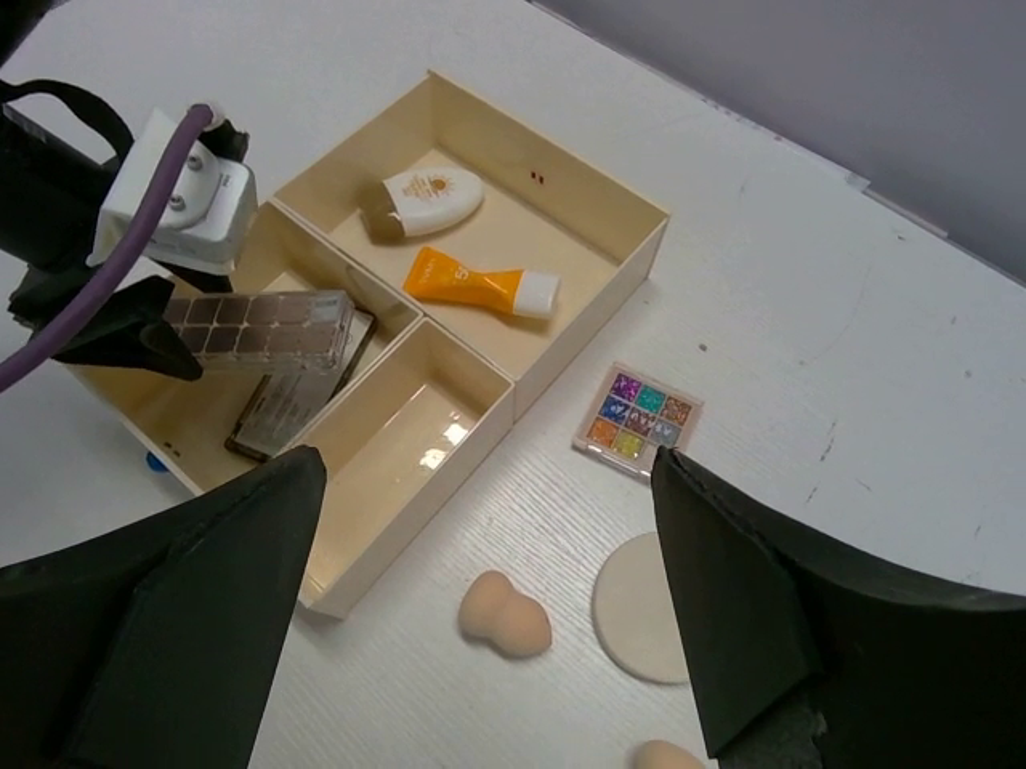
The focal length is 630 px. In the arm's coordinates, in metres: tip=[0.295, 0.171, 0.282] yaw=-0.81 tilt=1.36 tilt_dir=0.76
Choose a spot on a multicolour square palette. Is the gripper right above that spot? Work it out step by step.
Multicolour square palette: pixel (635, 414)
Spot straight below the gripper: (498, 610)
Error right in the image ≈ 0.094 m
Error up in the image ≈ 0.135 m
Image right, in the arm's axes = (cos(yaw), sin(yaw)) = (cos(-0.81), sin(-0.81)) = (0.689, -0.724)
Image up, in the arm's axes = (-sin(yaw), cos(yaw)) = (0.724, 0.689)
Move = error right · image right + error up · image up = 0.094 · (0.689, -0.724) + 0.135 · (0.724, 0.689) = (0.163, 0.025) m
Target = tip + move = (0.295, 0.171) + (0.163, 0.025) = (0.458, 0.196) m
Distance to move = √(0.163² + 0.025²) = 0.165 m
Lined up (within 0.02 m)? 0.165 ≥ 0.02, so no
